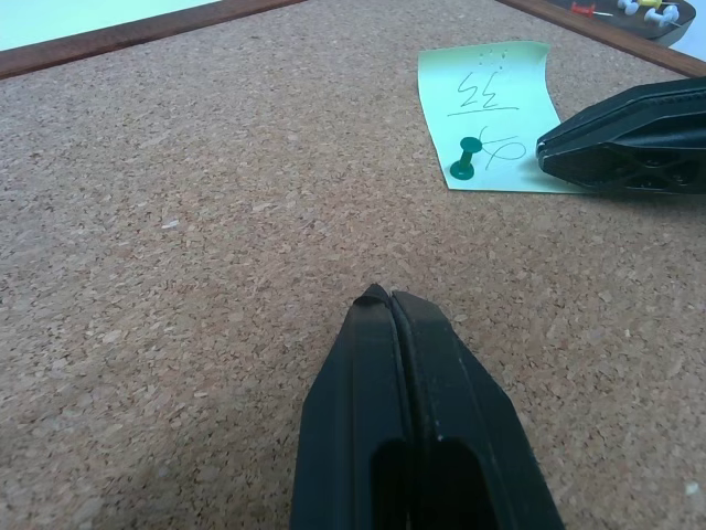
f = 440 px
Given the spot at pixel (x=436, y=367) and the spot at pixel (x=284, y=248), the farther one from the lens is the spot at pixel (x=284, y=248).
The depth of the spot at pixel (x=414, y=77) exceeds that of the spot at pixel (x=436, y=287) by 7.1 cm.
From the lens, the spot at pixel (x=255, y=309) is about 10.6 cm away.
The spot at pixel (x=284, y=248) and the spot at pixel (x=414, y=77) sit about 11.0 cm from each other.
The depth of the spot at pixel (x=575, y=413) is 9.5 cm.
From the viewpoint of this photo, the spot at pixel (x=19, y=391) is 8.9 cm away.
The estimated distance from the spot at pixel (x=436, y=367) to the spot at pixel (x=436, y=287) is 4.7 cm.
